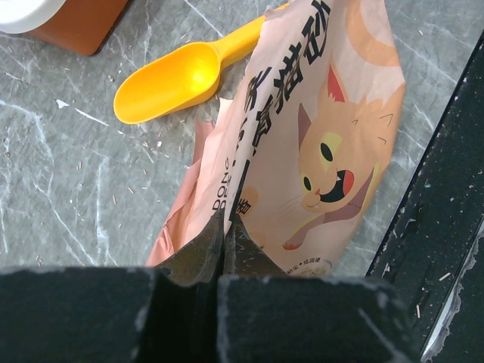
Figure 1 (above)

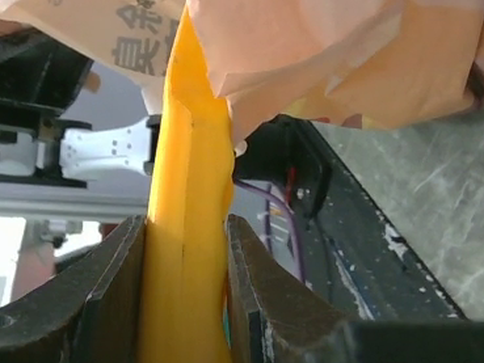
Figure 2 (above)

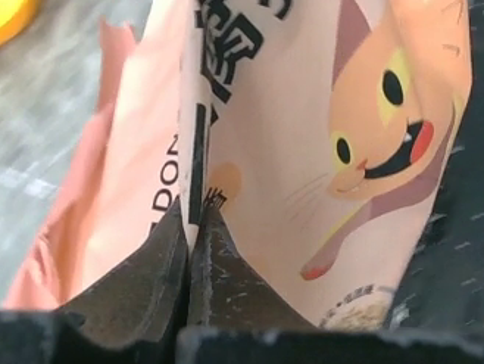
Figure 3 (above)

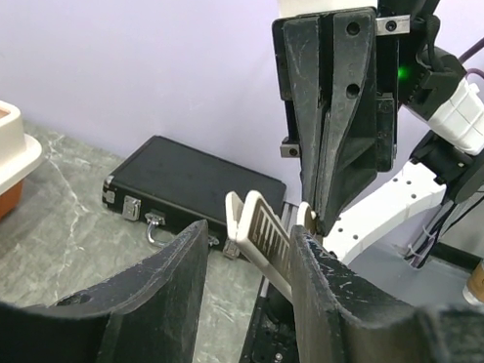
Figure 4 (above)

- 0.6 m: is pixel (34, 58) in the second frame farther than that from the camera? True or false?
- false
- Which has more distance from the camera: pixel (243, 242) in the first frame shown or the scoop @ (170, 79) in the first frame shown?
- the scoop @ (170, 79) in the first frame shown
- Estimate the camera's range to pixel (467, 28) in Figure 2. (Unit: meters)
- roughly 0.220 m
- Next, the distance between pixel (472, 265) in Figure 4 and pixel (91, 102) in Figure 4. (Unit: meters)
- roughly 0.890 m
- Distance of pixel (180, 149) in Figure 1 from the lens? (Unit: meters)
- roughly 0.334 m
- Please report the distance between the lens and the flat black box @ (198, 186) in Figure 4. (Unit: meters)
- roughly 0.698 m
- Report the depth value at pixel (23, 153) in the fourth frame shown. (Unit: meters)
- roughly 0.564 m
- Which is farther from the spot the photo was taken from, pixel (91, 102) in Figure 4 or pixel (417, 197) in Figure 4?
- pixel (91, 102) in Figure 4
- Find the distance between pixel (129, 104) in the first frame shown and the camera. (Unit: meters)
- roughly 0.302 m
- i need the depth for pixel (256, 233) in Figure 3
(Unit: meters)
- roughly 0.170 m
